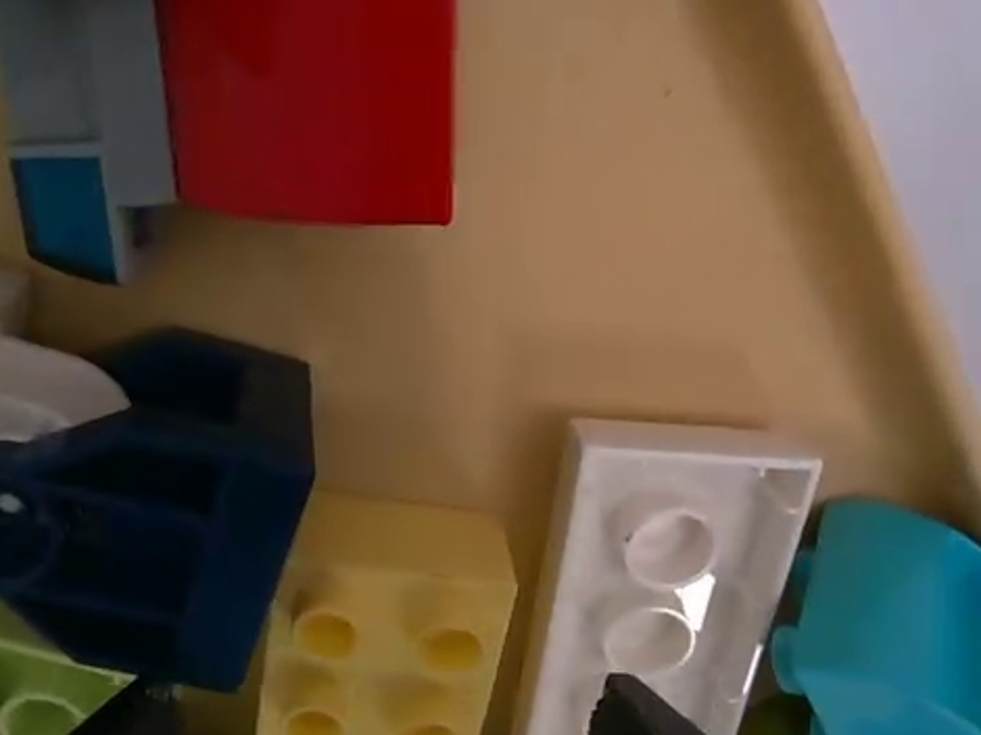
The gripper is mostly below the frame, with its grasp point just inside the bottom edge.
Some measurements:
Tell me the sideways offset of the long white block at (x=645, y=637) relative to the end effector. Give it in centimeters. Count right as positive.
4.0
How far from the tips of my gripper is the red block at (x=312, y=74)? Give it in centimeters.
7.0
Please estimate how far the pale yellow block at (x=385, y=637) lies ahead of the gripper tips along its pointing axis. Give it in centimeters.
1.7
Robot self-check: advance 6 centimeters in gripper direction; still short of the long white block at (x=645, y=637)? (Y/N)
N
